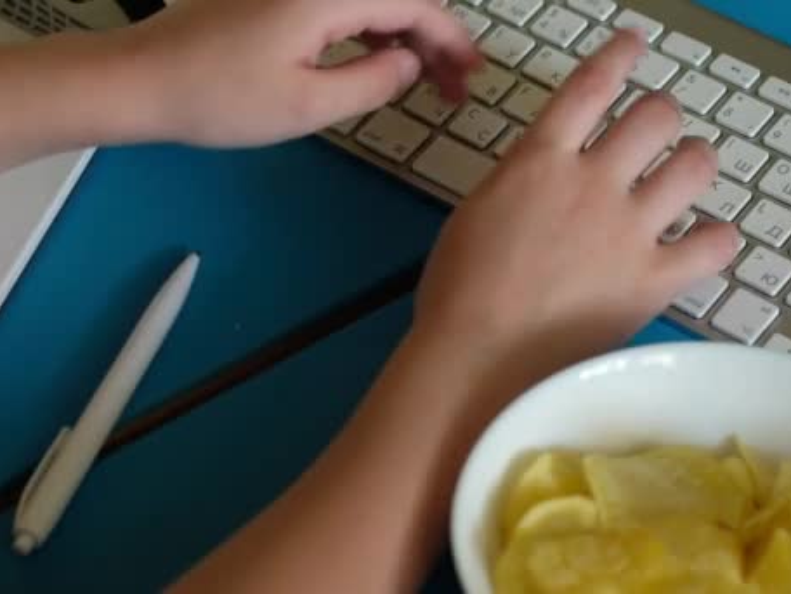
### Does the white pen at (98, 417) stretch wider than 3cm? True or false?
False

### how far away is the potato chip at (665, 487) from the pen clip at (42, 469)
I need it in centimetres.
About 24.5cm

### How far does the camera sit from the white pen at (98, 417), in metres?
About 0.782m

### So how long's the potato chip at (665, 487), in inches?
About 2.1in

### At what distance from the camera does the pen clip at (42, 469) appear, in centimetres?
About 77.0cm

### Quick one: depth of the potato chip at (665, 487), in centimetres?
About 68.1cm

